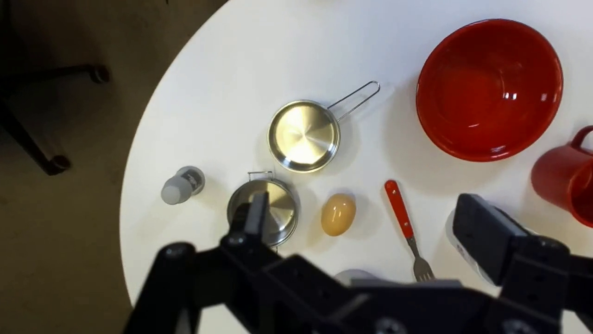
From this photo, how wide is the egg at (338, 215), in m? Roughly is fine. approximately 0.05 metres
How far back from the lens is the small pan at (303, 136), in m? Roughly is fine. approximately 0.49 metres
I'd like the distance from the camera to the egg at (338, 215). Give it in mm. approximately 487 millimetres
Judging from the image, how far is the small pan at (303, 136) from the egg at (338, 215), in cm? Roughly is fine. approximately 12 centimetres
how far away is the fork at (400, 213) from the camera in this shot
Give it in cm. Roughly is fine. approximately 49 centimetres
